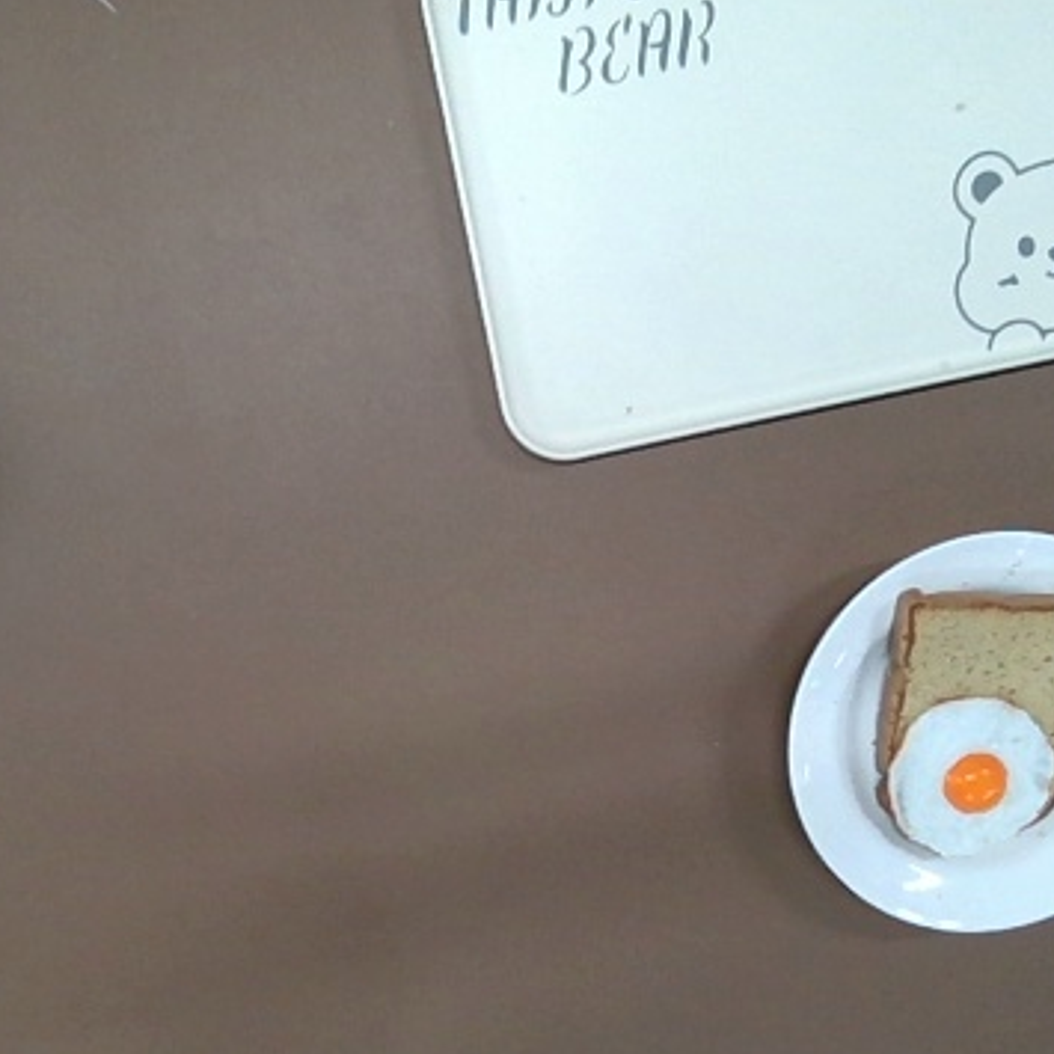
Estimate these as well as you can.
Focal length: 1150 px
**Could you tell me the width of the fried egg near x=972, y=773?**
Maybe 9.1 cm.

**Depth estimate for the fried egg near x=972, y=773, please.**
Somewhere near 61.6 cm.

